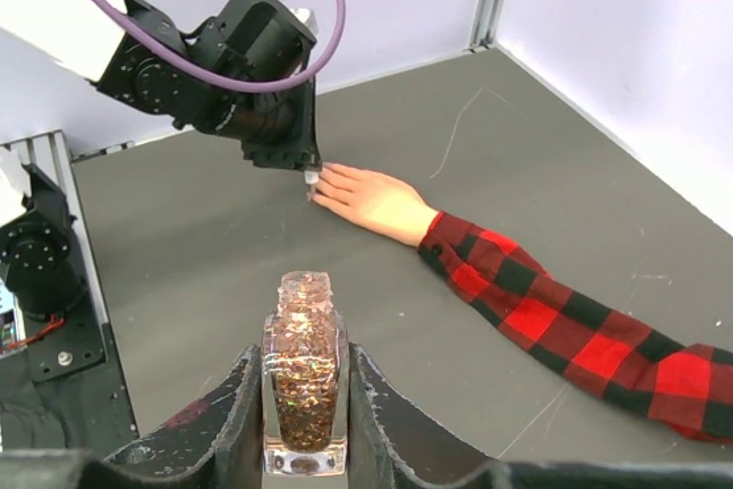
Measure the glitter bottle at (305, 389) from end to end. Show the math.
True span ~ 5.3 cm
Endpoints: (305, 271), (305, 475)
Span in pixels = 475 - 271 = 204 px
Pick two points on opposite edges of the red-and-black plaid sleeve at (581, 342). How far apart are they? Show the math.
True span ~ 7.8 cm
Endpoints: (564, 377), (601, 304)
Span in pixels = sqrt((601 - 564)**2 + (377 - 304)**2) = 82 px
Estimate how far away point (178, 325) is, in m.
0.545
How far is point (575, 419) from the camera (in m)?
0.479
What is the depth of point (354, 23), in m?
0.812
